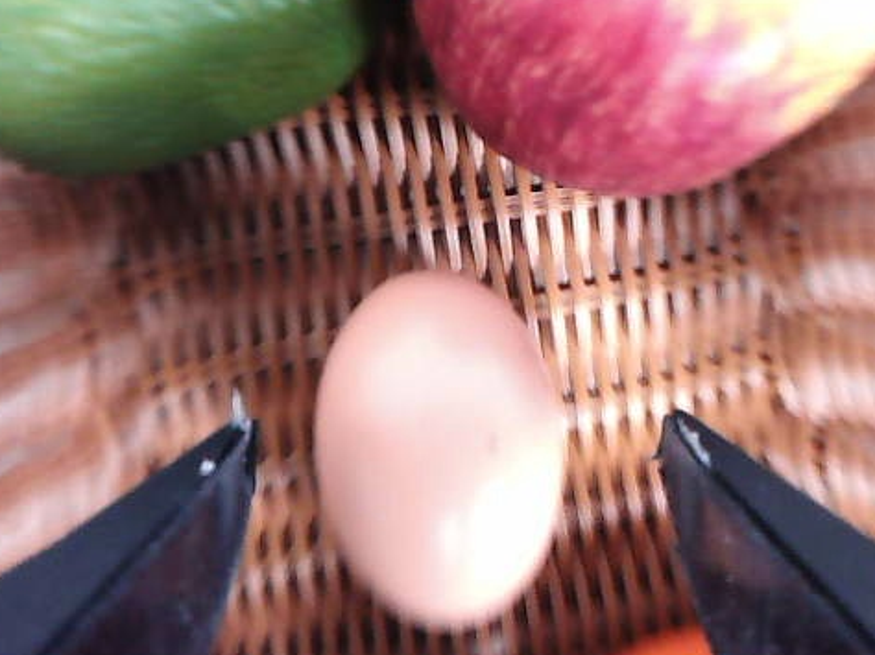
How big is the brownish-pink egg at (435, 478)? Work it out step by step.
Actual size ≈ 5.7 cm
Edge pixels: (423, 624), (454, 276)
Size in pixels = √((454 − 423)² + (624 − 276)²) = 349 px
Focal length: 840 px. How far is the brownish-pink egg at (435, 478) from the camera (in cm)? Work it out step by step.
Depth = focal length × actual size ÷ size in pixels = 840 × 5.7 ÷ 349 = 13.7 cm
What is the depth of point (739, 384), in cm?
17.3
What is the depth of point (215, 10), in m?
0.12
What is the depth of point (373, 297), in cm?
14.3
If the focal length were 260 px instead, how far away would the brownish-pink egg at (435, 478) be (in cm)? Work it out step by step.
Depth = focal length × actual size ÷ size in pixels = 260 × 5.7 ÷ 349 = 4.2 cm
